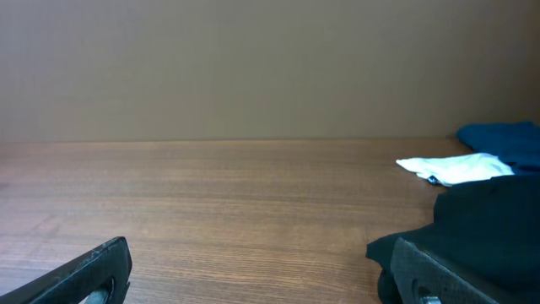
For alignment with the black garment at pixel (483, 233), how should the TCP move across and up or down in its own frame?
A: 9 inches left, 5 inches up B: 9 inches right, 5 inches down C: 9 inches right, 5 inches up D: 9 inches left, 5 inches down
B: 9 inches right, 5 inches down
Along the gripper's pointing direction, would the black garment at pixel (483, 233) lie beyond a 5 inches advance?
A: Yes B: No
A: Yes
